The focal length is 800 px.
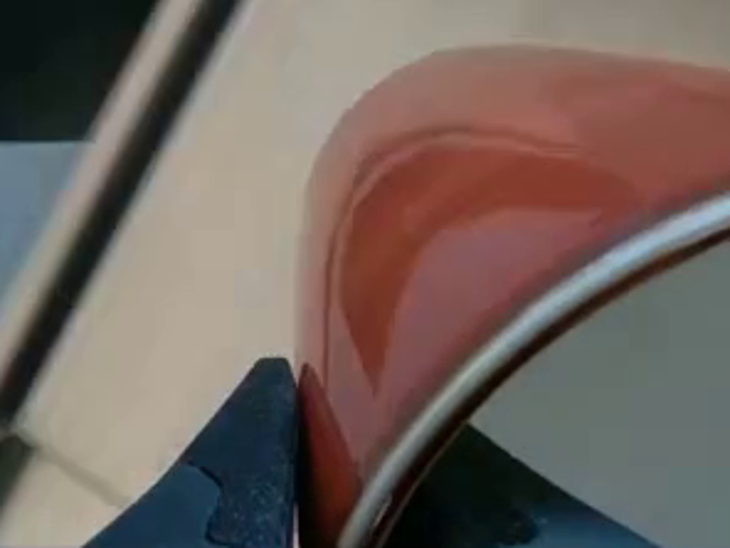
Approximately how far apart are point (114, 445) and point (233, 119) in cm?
10.9

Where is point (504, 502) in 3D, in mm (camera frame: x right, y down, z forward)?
(11, 19, 69)

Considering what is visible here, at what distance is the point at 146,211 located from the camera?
237 mm

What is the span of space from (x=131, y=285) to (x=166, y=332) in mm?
18

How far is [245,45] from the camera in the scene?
0.232m

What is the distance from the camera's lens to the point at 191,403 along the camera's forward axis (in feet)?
0.799

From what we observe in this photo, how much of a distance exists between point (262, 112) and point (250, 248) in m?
0.041

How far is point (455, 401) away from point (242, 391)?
1.20 inches

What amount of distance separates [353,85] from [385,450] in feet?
0.579

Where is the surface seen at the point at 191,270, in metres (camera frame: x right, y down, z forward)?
(-0.054, -0.001, 0.239)

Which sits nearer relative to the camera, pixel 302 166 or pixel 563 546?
pixel 563 546

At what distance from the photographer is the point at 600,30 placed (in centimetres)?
22.9

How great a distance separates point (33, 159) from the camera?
107.8 centimetres

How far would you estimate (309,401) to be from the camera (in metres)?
0.093

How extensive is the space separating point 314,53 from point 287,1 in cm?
1.7

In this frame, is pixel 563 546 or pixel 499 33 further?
pixel 499 33

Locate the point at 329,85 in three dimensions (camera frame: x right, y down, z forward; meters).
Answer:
(-0.011, -0.055, 0.233)

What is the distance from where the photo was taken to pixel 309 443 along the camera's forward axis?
85 mm

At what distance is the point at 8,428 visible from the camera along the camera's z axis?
0.844 feet

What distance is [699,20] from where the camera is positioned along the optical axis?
0.227 meters
